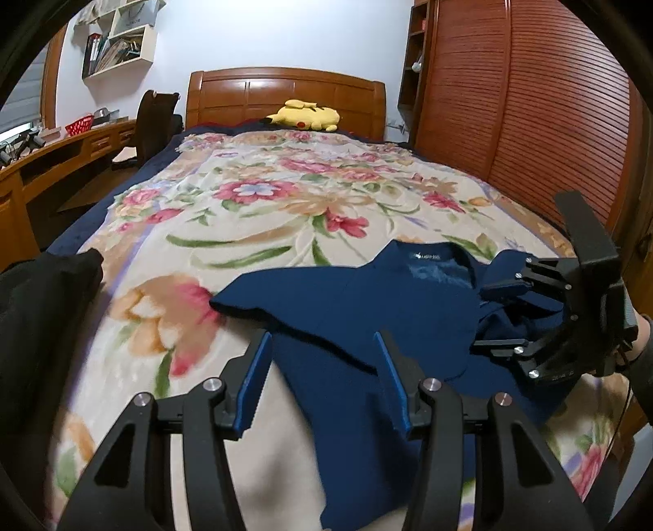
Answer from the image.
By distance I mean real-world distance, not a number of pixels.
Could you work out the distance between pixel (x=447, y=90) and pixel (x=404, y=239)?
134.5 centimetres.

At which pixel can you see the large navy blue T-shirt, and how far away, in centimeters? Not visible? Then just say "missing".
(x=347, y=311), 21.0 centimetres

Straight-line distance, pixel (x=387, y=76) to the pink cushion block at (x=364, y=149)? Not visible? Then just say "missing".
missing

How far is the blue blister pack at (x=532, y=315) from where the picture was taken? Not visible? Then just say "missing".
missing

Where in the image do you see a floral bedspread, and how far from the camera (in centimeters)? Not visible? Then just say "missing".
(x=253, y=196), 53.5 centimetres

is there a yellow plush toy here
Yes.

